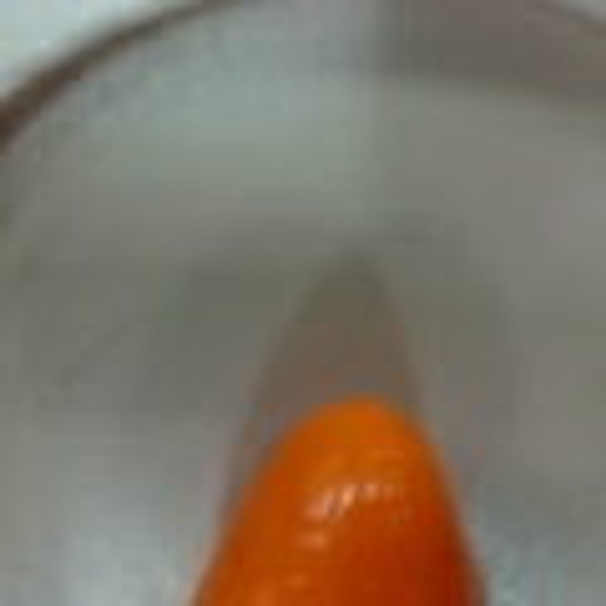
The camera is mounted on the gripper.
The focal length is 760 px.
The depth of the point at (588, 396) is 89 mm.
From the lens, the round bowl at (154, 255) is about 83 mm away.
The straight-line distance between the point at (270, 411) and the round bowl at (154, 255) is 22 mm.
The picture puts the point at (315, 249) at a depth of 83 mm.
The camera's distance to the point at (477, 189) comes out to 81 mm.
